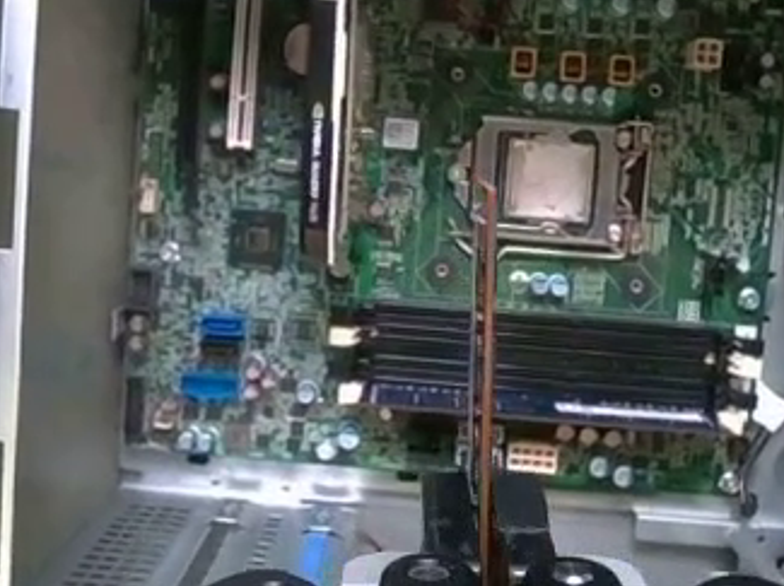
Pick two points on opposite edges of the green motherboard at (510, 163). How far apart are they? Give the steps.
Physical size: about 24.3 cm
Edge pixels: (140, 132), (772, 186)
Apparent size = sqrt((772 - 140)^2 + (186 - 132)^2) = 634 px
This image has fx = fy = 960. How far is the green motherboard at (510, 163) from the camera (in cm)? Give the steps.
Depth = focal length * physical size / apparent size = 960 * 24.3 / 634 = 36.8 cm
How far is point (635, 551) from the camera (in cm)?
38.9
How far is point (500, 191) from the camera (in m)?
0.36
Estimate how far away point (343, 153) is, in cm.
29.5
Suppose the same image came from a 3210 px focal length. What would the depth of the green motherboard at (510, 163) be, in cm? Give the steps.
Depth = focal length * physical size / apparent size = 3210 * 24.3 / 634 = 123.0 cm
